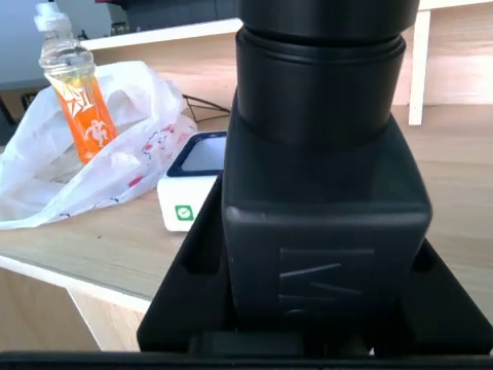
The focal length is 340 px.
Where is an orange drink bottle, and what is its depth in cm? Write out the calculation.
Pixel: (66, 58)
Endpoints: (54, 87), (93, 70)
Span in the image = √((93 - 54)² + (87 - 70)²) = 43 px
Real span ≈ 5.5 cm
Distance = focal length × real span / span in the image = 340 × 5.5 / 43 = 43.5 cm
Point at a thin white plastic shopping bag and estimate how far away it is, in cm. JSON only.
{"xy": [32, 188], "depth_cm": 45.5}
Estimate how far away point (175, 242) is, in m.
0.33
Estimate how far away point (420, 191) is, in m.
0.06
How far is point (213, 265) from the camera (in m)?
0.08
